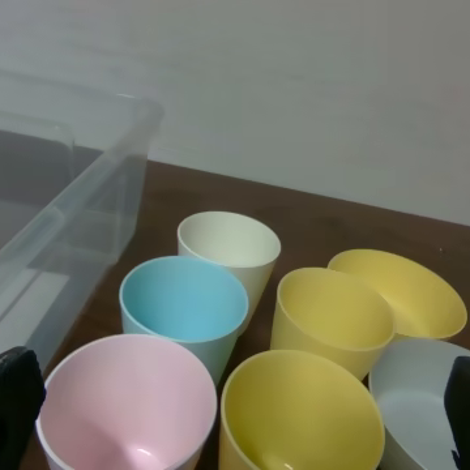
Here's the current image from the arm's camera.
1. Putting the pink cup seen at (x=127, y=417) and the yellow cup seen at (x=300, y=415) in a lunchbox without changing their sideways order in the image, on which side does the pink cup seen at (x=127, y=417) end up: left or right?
left
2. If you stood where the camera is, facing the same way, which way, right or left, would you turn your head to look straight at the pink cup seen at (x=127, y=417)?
left
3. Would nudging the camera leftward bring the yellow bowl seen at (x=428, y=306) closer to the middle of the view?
no
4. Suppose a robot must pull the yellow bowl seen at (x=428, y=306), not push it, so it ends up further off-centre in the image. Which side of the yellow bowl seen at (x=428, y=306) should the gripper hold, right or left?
right
